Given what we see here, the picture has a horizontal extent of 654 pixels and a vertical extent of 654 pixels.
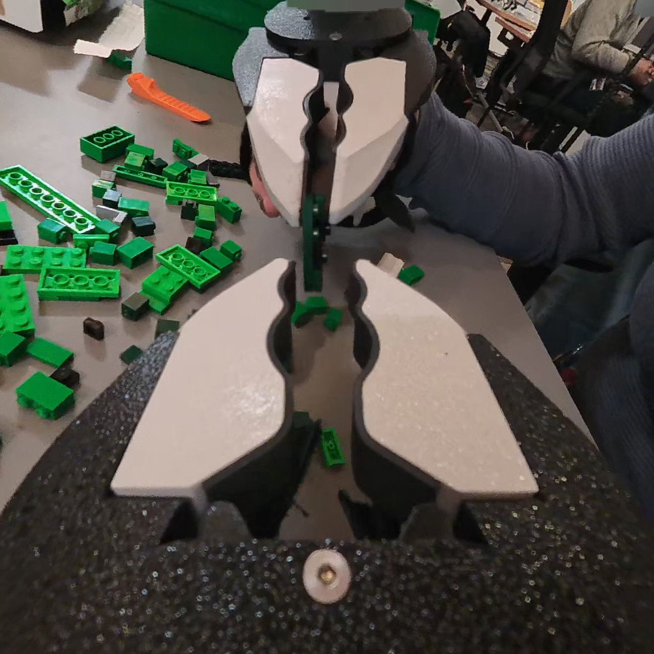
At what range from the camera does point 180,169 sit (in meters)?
0.268

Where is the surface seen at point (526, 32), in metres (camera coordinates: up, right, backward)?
(2.282, 1.536, -2.953)

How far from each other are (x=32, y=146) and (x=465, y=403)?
0.295m

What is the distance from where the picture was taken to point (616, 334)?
36.1cm

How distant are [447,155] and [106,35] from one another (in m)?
0.346

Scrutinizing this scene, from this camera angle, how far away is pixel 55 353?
0.165 meters

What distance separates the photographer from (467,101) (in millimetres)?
2554

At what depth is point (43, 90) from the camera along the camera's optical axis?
28.3 cm

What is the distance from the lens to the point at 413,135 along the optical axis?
0.928ft

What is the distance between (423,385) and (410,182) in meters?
0.267

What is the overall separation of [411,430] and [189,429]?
3.9cm

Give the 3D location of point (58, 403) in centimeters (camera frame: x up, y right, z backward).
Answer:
(-2.7, -9.8, -15.0)

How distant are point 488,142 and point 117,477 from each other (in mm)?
344

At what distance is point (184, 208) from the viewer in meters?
0.243

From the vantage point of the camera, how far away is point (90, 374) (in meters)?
0.169

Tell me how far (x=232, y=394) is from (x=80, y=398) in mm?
114

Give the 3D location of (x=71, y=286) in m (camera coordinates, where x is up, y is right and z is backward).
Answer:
(0.020, -0.118, -0.186)

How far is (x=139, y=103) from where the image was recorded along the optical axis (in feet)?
1.048
